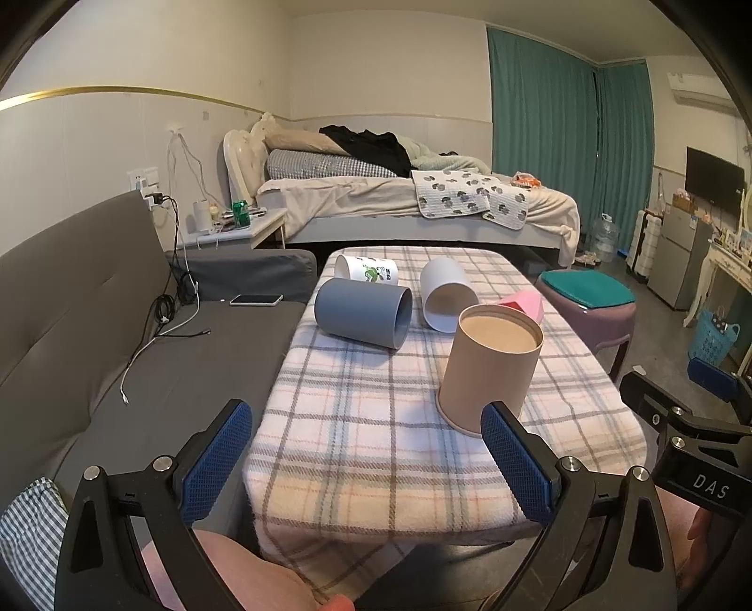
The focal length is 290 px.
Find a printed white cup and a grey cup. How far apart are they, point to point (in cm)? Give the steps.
Printed white cup: at (351, 268), depth ≈ 39.0 cm
Grey cup: at (372, 312), depth ≈ 30.5 cm
Gap across the image ≈ 6.8 cm
Depth gap = 39.0 - 30.5 = 8.5 cm
Straight-line distance = √(gap across the image² + depth gap²) = √(6.8² + 8.5²) = 10.9 cm
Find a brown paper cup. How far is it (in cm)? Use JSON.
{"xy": [497, 344], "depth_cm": 20.2}
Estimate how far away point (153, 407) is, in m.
0.484
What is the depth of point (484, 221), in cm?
145.2
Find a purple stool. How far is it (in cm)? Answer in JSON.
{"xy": [601, 327], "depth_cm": 48.6}
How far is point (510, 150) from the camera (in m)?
2.468
